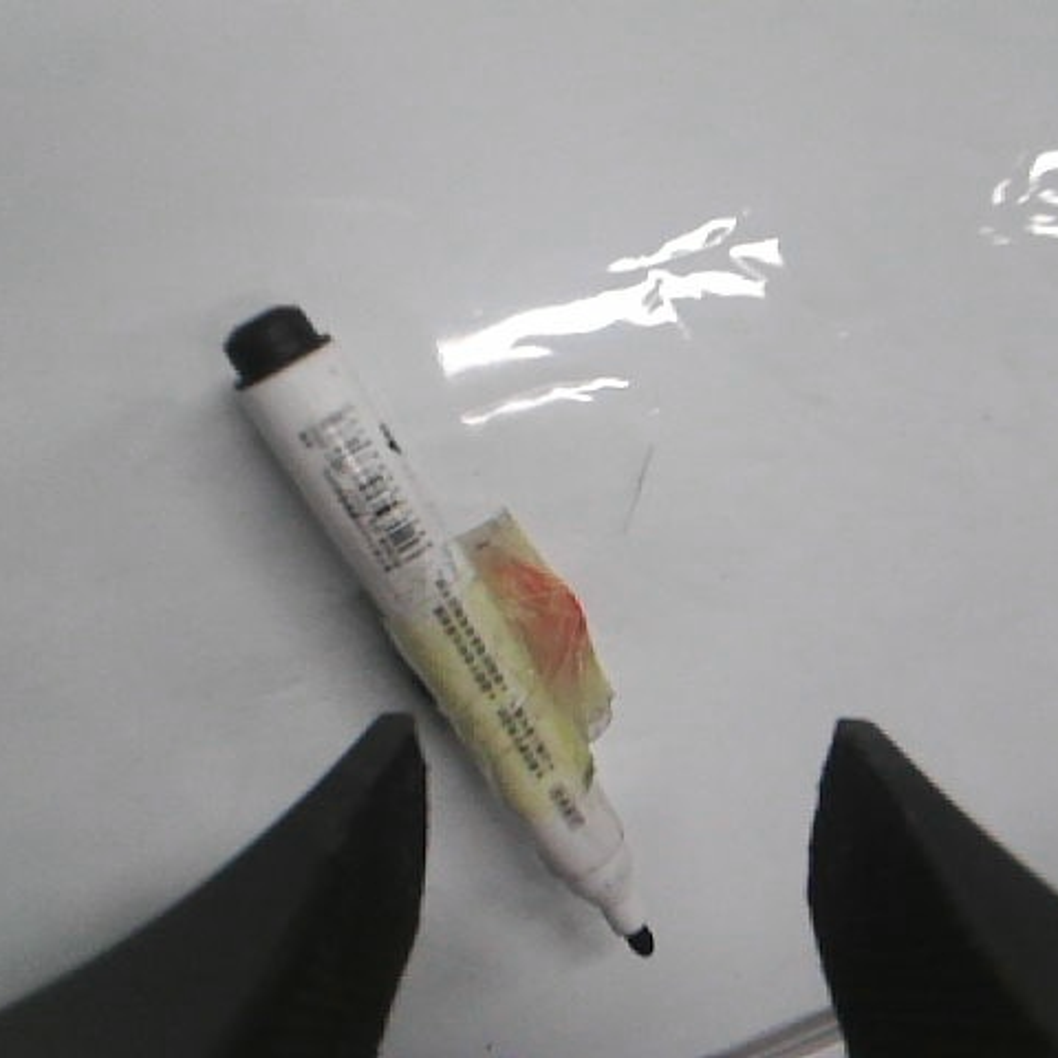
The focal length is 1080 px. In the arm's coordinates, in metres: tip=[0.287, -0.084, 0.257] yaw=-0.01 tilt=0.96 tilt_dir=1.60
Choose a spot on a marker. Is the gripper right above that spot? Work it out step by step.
Marker: pixel (298, 386)
Where the gripper would land: (626, 1010)
Offset right in the image: about -0.049 m
Offset up in the image: about 0.064 m
Image right, in the arm's axes = (cos(yaw), sin(yaw)) = (cos(-0.01), sin(-0.01)) = (1.000, -0.010)
Image up, in the arm's axes = (-sin(yaw), cos(yaw)) = (0.010, 1.000)
Move = offset right * image right + offset up * image up = -0.049 * (1.000, -0.010) + 0.064 * (0.010, 1.000) = (-0.048, 0.064) m
Target = tip + move = (0.287, -0.084) + (-0.048, 0.064) = (0.239, -0.020) m
Length of the move = sqrt((-0.048)^2 + 0.064^2) = 0.080 m
Lined up (within 0.02 m)? 0.080 >= 0.02, so no
